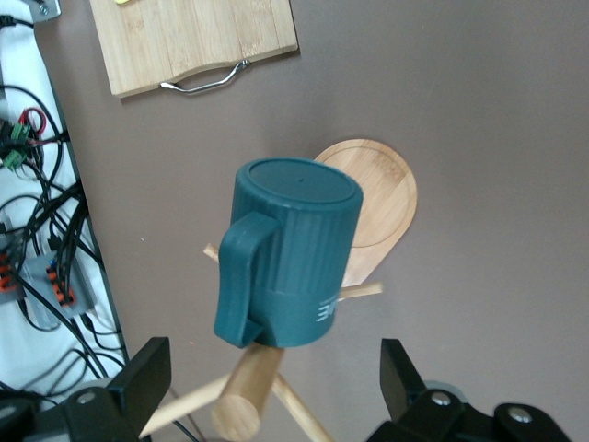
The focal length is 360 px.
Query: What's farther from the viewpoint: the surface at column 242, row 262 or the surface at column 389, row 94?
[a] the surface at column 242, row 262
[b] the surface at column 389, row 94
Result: b
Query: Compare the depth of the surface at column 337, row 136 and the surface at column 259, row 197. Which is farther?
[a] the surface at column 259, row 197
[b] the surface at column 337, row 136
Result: b
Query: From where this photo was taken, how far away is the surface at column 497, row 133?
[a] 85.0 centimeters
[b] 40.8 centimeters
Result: b
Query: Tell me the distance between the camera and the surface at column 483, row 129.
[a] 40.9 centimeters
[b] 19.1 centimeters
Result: a
